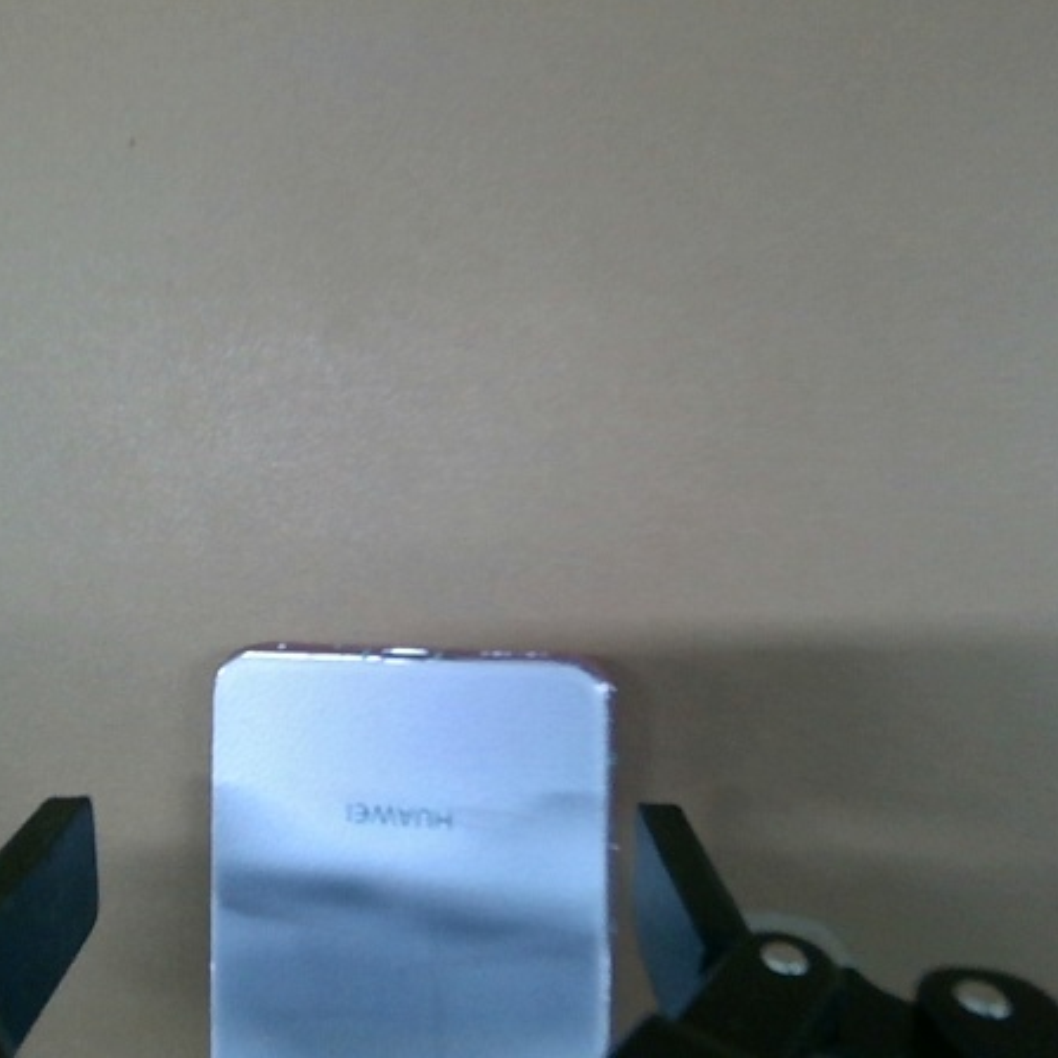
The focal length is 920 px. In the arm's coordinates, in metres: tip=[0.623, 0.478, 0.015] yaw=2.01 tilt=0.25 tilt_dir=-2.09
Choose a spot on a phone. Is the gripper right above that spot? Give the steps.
Phone: pixel (410, 872)
Spot straight below the gripper: (374, 826)
Gap right in the picture ≈ 0.007 m
Gap up in the picture ≈ -0.008 m
Picture right, in the arm's axes = (cos(yaw), sin(yaw)) = (cos(2.01), sin(2.01)) = (-0.425, 0.905)
Picture up, in the arm's axes = (-sin(yaw), cos(yaw)) = (-0.905, -0.425)
Move = gap right × picture right + gap up × picture up = 0.007 × (-0.425, 0.905) + (-0.008) × (-0.905, -0.425) = (0.004, 0.010) m
Goal = tip + move = (0.623, 0.478) + (0.004, 0.010) = (0.627, 0.488) m
Distance to move = √(0.004² + 0.010²) = 0.011 m
Lined up (within 0.02 m)? 0.011 < 0.02, so yes
